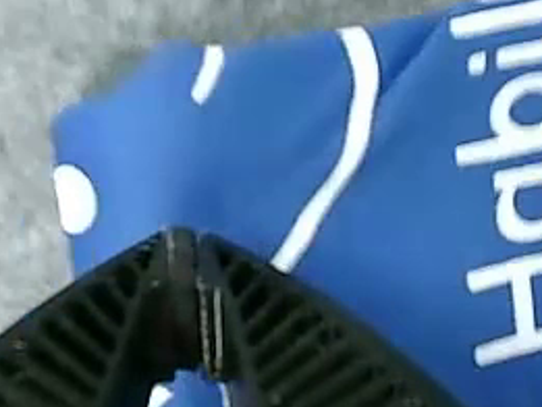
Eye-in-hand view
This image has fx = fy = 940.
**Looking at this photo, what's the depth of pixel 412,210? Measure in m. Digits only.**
0.154

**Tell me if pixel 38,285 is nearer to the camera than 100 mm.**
nope

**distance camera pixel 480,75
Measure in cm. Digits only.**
15.1

